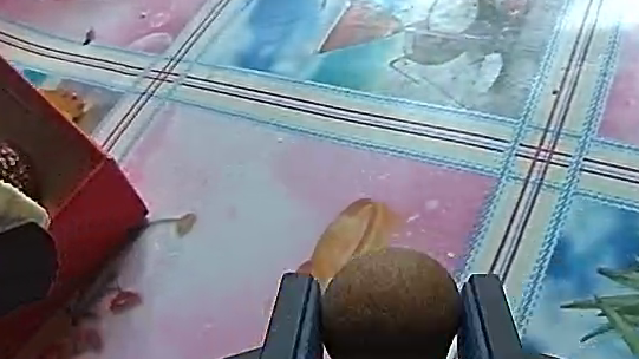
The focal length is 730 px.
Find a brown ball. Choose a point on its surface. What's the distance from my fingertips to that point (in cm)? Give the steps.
Where the fingertips would meet: at (383, 317), depth ~ 12.9 cm
Brown ball: at (393, 307), depth ~ 11.1 cm
Forward = object depth - fingertip depth = 11.1 - 12.9 = -1.8 cm
Right of the fingertips ~ 0.1 cm
Down from the fingertips ~ -0.7 cm
Straight-line distance = sqrt(forward**2 + right**2 + down**2) = sqrt((-1.8)**2 + 0.1**2 + (-0.7)**2) = 1.9 cm
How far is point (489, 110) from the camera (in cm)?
22.7
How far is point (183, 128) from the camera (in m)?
0.25
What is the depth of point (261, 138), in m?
0.24
